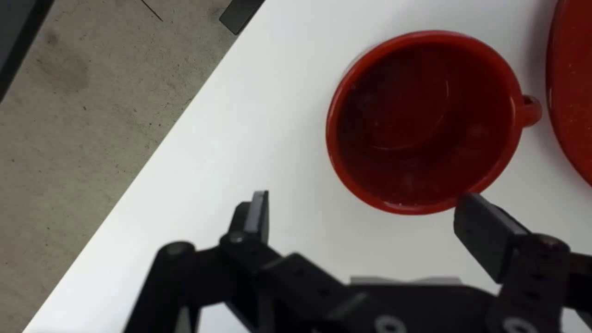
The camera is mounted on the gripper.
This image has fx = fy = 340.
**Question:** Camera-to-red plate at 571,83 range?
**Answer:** 0.206 metres.

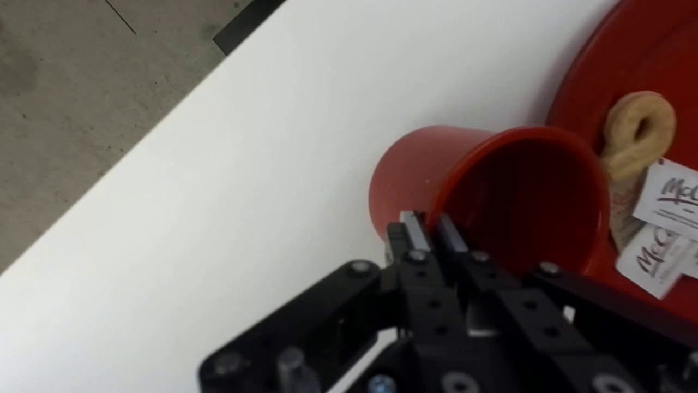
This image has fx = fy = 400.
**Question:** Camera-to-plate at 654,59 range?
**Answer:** 0.231 metres.

